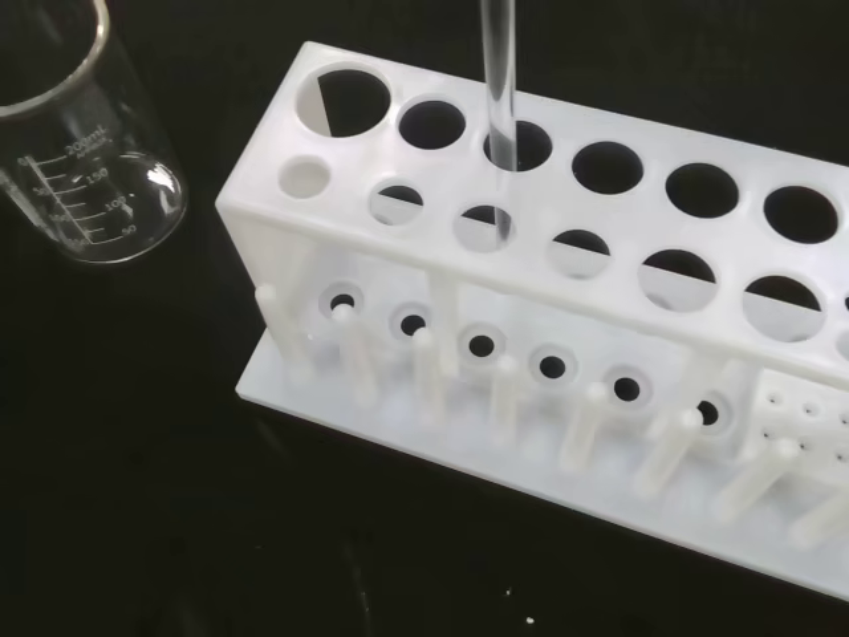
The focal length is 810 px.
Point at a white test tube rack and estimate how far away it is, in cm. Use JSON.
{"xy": [634, 364], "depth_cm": 30.4}
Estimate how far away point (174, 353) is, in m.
0.323
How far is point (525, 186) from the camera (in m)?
0.244
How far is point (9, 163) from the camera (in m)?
0.281
